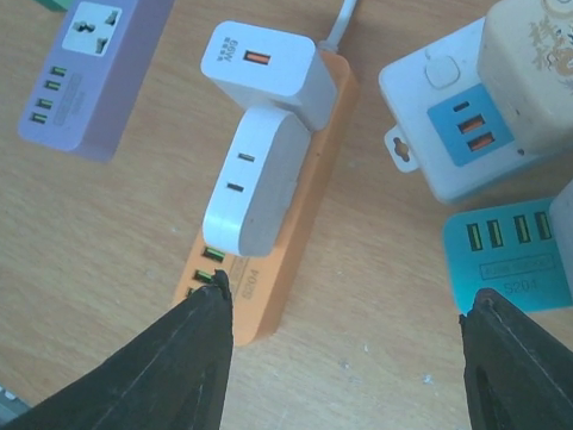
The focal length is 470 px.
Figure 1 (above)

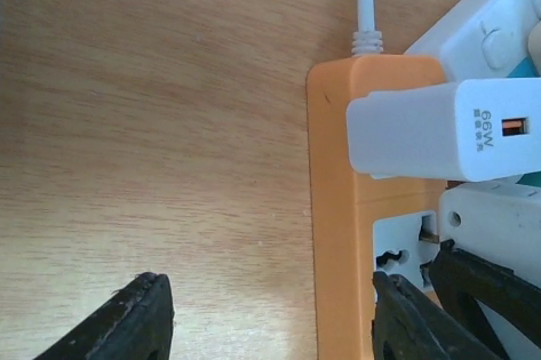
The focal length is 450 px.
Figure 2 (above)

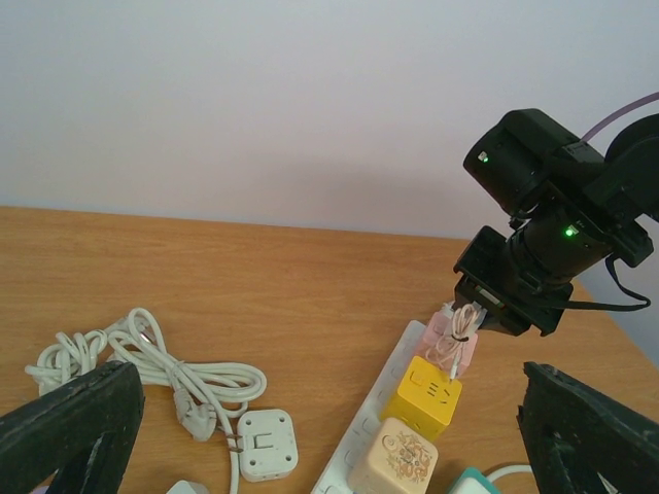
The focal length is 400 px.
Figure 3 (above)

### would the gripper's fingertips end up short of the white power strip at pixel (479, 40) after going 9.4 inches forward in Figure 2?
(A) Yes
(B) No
(B) No

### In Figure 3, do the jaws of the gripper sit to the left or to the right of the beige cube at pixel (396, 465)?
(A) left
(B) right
(A) left

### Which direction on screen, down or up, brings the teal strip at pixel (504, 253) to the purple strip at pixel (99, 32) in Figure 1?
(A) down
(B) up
(B) up

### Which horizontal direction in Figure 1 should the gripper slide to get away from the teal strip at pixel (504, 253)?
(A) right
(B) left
(B) left

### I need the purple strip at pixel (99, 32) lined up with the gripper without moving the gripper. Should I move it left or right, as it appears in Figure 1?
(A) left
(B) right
(B) right

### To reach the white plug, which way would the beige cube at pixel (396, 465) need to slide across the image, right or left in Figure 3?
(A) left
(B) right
(A) left

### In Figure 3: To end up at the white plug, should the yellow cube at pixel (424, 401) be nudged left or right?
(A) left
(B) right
(A) left

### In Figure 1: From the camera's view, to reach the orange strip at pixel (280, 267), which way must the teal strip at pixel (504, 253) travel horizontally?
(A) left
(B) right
(A) left

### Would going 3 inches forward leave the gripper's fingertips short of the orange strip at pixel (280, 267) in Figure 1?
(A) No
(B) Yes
(B) Yes

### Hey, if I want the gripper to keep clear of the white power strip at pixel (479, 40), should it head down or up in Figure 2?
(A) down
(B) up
(A) down

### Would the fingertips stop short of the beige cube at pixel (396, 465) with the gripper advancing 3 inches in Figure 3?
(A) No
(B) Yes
(B) Yes

